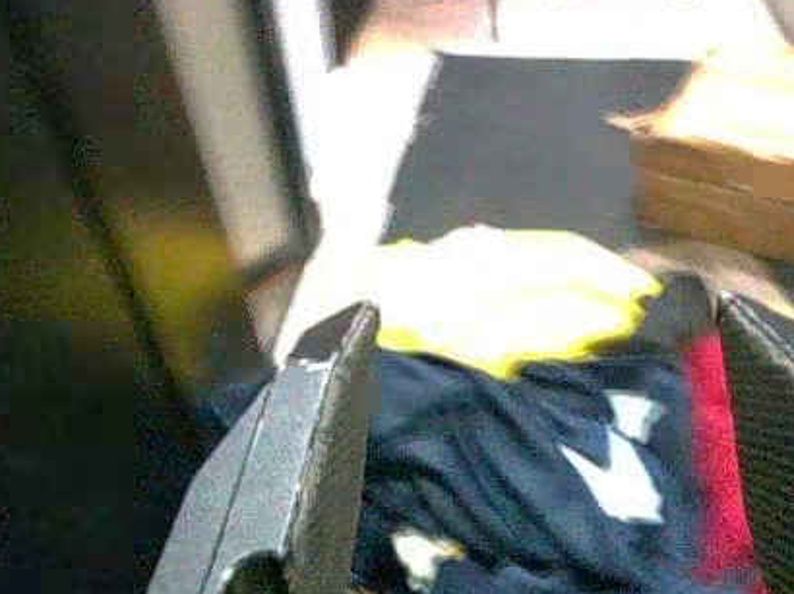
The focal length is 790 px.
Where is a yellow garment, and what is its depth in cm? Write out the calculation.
Position in the image: (492, 300)
Edge pixels: (375, 296), (642, 310)
Span in the image = √((642 - 375)² + (310 - 296)²) = 267 px
Real span ≈ 16.3 cm
Distance = focal length · real span / span in the image = 790 · 16.3 / 267 = 48.2 cm
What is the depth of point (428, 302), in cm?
47.7
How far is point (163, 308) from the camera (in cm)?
39.3
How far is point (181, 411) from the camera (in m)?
0.41
